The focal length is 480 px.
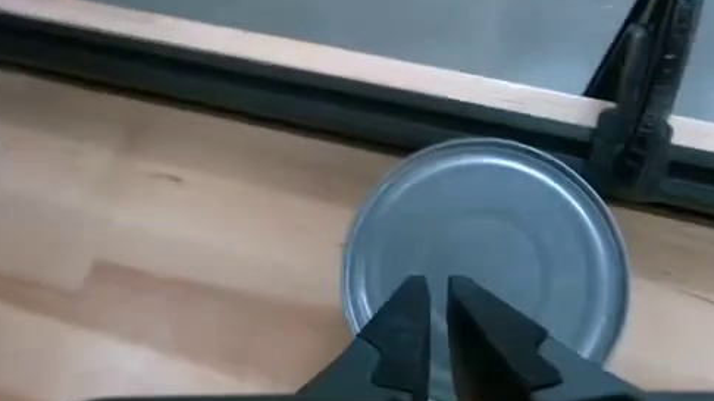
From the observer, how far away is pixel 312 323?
0.176 m

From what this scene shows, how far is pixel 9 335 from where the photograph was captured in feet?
0.630

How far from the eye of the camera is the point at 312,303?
17.8cm

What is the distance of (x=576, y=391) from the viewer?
0.182 feet

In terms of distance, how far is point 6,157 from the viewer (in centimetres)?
21.9

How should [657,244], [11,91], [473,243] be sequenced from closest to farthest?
[473,243] → [657,244] → [11,91]

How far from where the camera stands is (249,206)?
195 mm

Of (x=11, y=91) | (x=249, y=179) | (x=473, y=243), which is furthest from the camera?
(x=11, y=91)

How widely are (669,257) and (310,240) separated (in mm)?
133

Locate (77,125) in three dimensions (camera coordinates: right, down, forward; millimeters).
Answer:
(-122, -33, 219)

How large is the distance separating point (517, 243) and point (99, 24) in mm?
193

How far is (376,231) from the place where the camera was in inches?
5.92

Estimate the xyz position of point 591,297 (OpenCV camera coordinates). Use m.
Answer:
(0.068, 0.028, 0.133)

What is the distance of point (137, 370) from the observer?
18.0cm

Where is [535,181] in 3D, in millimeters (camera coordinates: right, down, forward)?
(56, -6, 145)

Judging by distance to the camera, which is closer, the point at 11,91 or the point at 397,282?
the point at 397,282

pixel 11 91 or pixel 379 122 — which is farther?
pixel 11 91

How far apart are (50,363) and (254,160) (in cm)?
10.7

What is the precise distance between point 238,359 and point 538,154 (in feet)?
0.418

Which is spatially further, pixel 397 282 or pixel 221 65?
pixel 221 65

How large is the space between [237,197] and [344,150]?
47 mm

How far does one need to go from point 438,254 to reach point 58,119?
0.600ft

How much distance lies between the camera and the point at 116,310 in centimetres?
18.9
